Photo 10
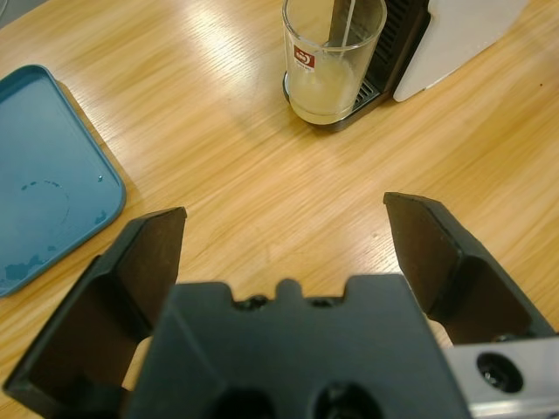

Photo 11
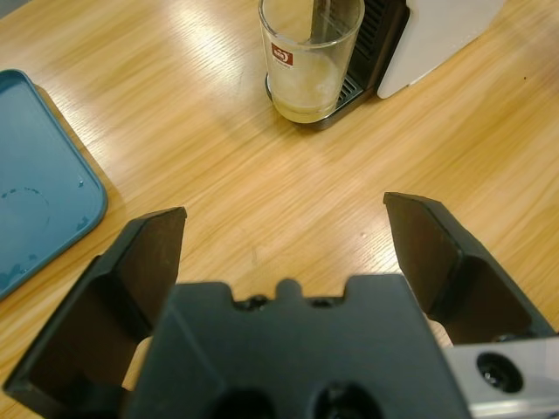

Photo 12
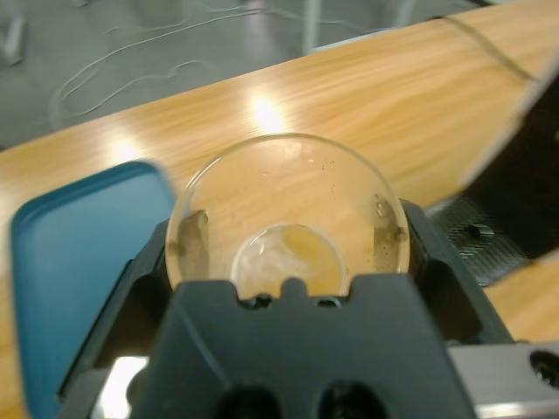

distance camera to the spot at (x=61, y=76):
1.67m
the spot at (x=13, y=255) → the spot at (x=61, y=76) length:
2.12m
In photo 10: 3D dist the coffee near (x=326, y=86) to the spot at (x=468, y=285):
0.18m
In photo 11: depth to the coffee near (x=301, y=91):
0.21m
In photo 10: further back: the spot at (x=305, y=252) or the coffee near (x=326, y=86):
The spot at (x=305, y=252)
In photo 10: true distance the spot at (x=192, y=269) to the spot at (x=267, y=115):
0.18m
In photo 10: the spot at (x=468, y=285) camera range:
0.08m
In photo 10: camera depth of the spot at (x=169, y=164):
0.27m
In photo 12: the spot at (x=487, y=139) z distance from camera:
0.33m
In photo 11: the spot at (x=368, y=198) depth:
0.26m
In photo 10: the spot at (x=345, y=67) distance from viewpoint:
0.19m
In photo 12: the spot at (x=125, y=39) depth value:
1.86m
